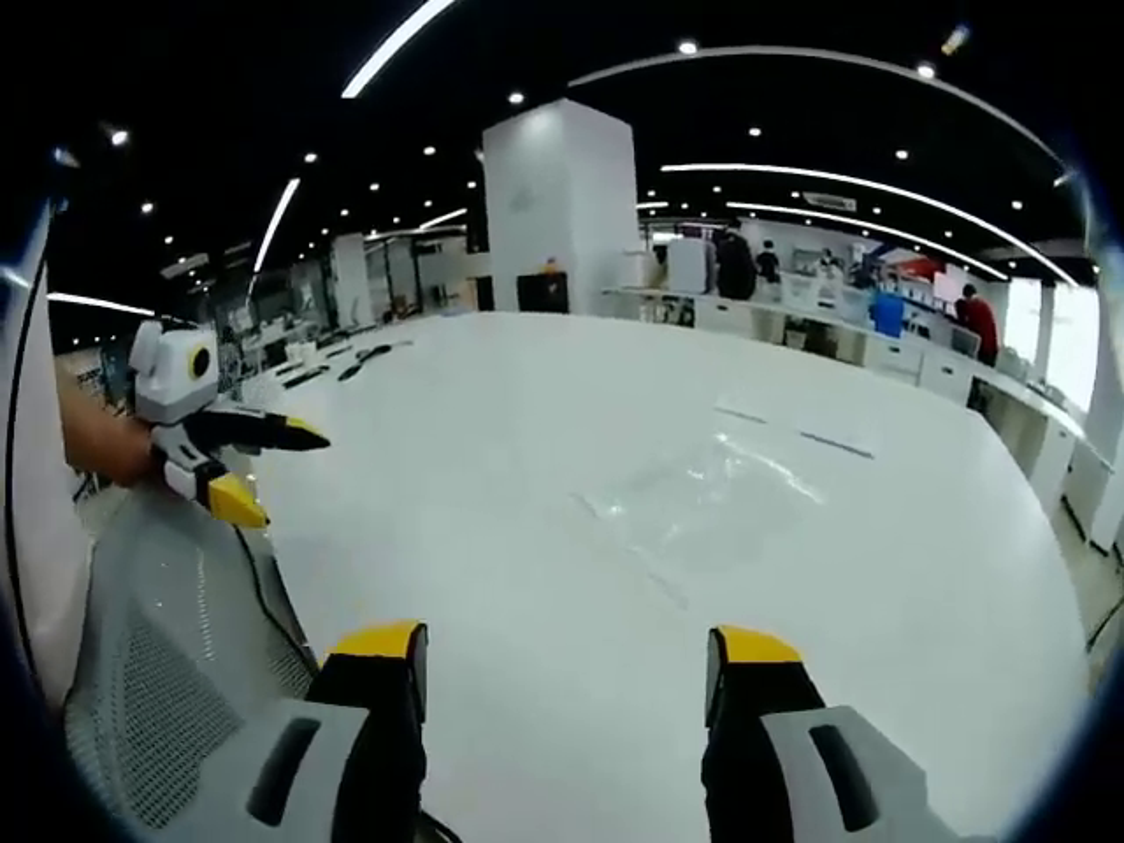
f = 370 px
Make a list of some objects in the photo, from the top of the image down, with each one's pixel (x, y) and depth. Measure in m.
white cabinet: [717, 315], 2.195 m
clear plastic bag: [717, 506], 0.334 m

